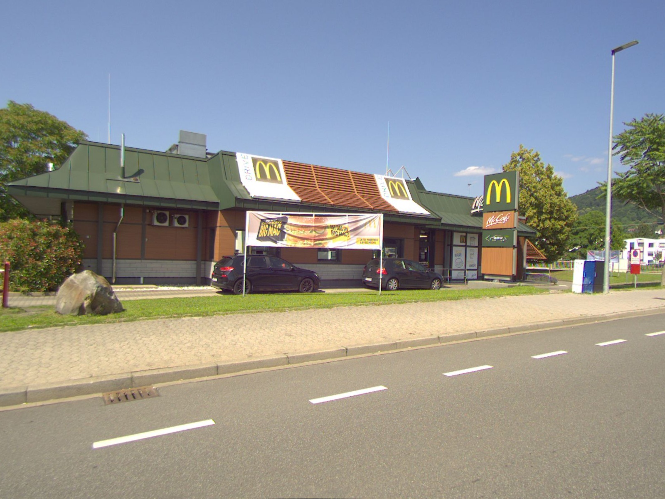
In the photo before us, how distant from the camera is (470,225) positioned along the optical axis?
80.9ft

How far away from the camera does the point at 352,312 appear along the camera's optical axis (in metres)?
8.77

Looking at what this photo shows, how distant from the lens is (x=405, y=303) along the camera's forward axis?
10238 millimetres

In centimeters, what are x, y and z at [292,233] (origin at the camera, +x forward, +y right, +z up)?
(1216, -120, 44)

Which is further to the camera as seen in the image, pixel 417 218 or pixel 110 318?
pixel 417 218

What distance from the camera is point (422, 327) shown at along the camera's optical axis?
7.79 metres

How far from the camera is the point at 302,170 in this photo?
59.3 ft

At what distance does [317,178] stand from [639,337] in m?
13.1

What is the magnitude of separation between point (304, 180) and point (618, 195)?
17.7 m

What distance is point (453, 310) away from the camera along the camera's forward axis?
9683 mm

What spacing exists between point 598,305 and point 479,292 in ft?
9.94

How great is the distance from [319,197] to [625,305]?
1065 cm

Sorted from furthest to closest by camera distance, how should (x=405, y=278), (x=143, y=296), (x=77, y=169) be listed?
(x=405, y=278), (x=77, y=169), (x=143, y=296)

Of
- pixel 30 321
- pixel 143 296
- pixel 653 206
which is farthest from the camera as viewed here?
pixel 653 206

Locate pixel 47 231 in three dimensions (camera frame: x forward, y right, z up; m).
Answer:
(13.16, -9.46, 0.57)

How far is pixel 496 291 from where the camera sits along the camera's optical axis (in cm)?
1329

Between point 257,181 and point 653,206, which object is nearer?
point 257,181

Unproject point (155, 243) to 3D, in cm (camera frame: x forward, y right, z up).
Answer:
(1656, -733, 22)

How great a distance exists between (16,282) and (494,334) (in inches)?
555

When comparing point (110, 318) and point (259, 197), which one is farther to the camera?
point (259, 197)

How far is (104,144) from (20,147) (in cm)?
2963

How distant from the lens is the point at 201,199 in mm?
15817

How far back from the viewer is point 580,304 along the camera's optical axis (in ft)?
37.9
